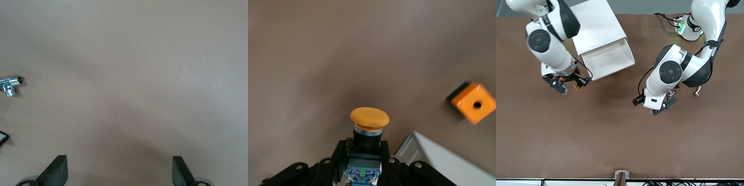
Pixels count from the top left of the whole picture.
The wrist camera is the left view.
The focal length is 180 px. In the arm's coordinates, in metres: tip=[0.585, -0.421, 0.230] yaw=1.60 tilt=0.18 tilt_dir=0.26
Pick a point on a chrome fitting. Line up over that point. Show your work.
Chrome fitting: at (7, 85)
Going straight down, the gripper lands at: (121, 99)
Offset right in the image ≈ -0.229 m
Offset up in the image ≈ 0.040 m
Image right, in the arm's axes = (cos(yaw), sin(yaw)) = (cos(1.60), sin(1.60)) = (-0.029, 1.000)
Image up, in the arm's axes = (-sin(yaw), cos(yaw)) = (-1.000, -0.029)
Move = offset right · image right + offset up · image up = -0.229 · (-0.029, 1.000) + 0.040 · (-1.000, -0.029) = (-0.033, -0.230) m
Target = tip + move = (0.585, -0.421) + (-0.033, -0.230) = (0.552, -0.651) m
Length of the move = √((-0.033)² + (-0.230)²) = 0.232 m
Lined up to begin with (within 0.02 m)? 0.232 ≥ 0.02, so no
